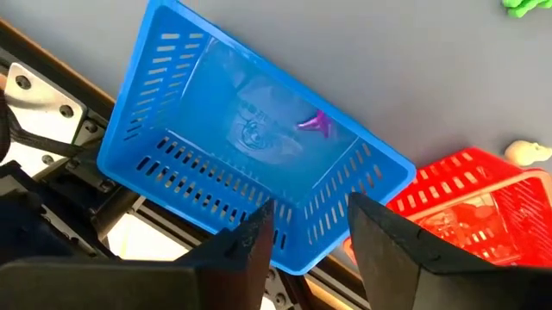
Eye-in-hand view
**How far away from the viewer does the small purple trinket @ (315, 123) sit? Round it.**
20 centimeters.

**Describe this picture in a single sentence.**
A robot gripper is over a blue plastic basket holding a small purple item, with a red basket beside it on a grey surface.

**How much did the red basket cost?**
I can't tell from the photo.

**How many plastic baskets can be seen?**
There are two plastic baskets.

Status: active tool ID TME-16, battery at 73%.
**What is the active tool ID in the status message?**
TME-16

